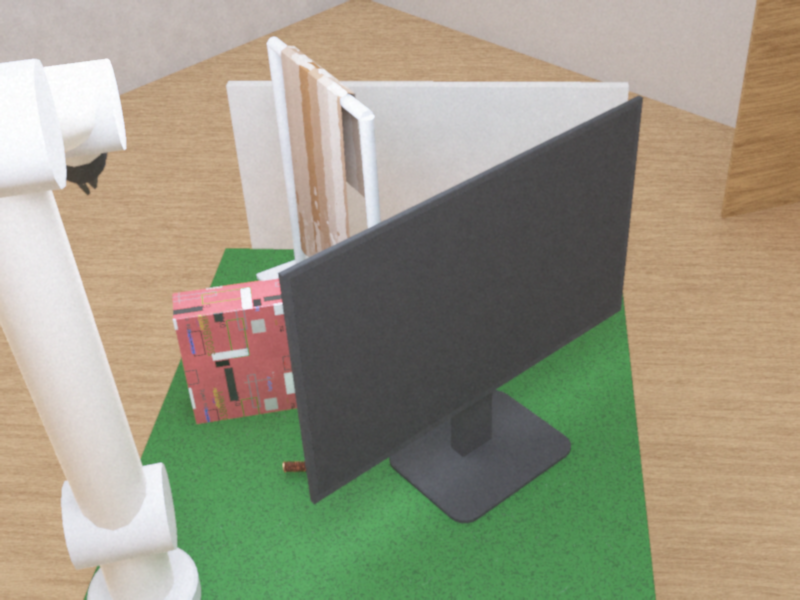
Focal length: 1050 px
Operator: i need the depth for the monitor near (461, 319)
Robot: 131 cm
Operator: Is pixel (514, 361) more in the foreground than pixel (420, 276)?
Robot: No
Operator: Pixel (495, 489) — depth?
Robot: 142 cm
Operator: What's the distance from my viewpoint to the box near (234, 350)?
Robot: 150 cm
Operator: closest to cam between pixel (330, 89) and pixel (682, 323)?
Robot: Pixel (330, 89)
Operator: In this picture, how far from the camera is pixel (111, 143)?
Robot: 116 cm
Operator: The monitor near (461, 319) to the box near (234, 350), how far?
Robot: 37 cm
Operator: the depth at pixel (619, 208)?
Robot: 143 cm
